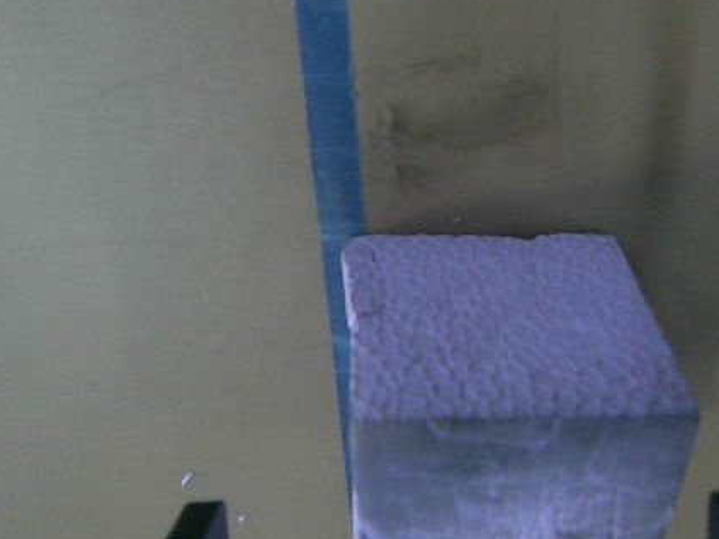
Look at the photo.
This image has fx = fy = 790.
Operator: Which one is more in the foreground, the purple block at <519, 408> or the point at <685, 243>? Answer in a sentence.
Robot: That would be the purple block at <519, 408>.
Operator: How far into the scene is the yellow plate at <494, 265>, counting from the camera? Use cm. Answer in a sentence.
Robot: There isn't a yellow plate in this view.
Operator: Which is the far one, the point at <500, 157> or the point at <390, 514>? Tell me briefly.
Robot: Looks like the point at <500, 157>.
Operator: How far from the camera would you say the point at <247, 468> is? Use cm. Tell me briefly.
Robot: About 21.3 centimetres.
